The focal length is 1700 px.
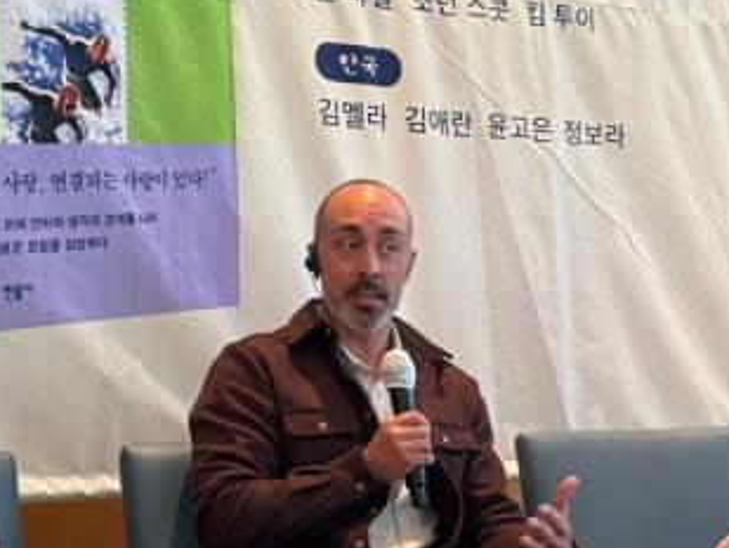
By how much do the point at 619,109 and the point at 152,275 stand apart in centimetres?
121

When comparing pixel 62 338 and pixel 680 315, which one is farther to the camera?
pixel 680 315

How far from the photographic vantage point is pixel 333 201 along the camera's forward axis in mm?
3109

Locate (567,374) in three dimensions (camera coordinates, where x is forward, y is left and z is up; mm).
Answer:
(3761, -452, -223)

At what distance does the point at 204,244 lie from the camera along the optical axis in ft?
11.0

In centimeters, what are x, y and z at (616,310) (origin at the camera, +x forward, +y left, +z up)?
(383, -57, -8)

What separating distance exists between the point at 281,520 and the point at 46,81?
39.7 inches

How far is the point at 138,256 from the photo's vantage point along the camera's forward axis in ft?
10.8

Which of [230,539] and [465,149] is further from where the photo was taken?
[465,149]

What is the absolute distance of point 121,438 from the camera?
3.27m

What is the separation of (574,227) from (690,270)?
0.32 metres

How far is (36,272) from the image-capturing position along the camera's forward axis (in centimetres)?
320

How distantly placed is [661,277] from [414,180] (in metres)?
0.67

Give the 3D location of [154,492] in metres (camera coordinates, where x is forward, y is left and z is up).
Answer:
(2.90, 0.36, -0.37)

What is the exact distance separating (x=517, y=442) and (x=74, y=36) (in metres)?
1.15

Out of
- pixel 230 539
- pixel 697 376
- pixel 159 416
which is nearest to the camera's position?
pixel 230 539

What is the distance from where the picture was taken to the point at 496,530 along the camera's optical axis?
3007 millimetres

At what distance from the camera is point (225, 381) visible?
294 cm

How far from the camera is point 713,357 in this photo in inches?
154

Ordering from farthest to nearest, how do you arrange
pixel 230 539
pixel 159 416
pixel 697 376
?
1. pixel 697 376
2. pixel 159 416
3. pixel 230 539

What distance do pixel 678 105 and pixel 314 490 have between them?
164 centimetres

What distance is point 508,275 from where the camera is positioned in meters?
3.71

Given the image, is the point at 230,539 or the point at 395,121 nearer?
the point at 230,539
